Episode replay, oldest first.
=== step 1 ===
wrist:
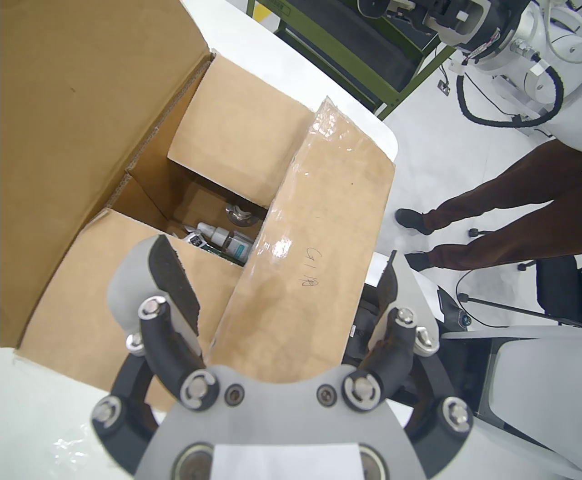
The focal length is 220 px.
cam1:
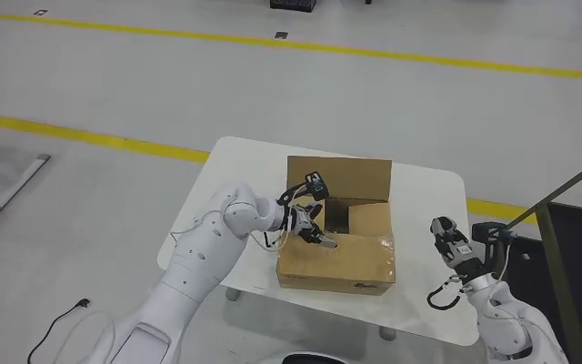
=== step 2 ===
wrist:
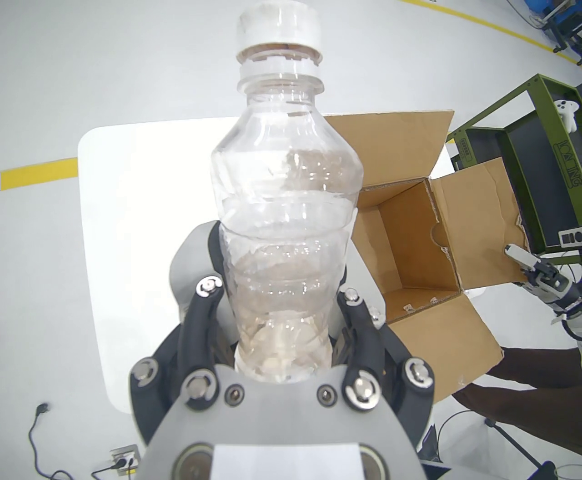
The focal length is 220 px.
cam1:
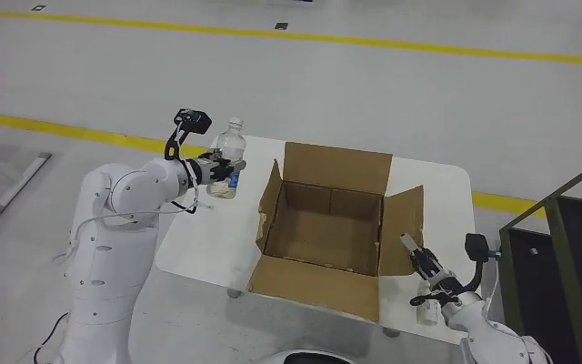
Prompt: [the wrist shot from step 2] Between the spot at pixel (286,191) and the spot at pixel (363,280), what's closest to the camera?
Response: That would be the spot at pixel (286,191).

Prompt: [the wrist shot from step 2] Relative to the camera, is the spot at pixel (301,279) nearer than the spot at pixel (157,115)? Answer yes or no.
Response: yes

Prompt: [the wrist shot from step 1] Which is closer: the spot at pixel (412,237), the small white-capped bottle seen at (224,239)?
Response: It's the small white-capped bottle seen at (224,239).

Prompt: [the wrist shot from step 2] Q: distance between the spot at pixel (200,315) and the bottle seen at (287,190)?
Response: Just about 56 millimetres.

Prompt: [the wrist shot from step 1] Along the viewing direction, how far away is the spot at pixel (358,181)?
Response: I'd say 233 millimetres.

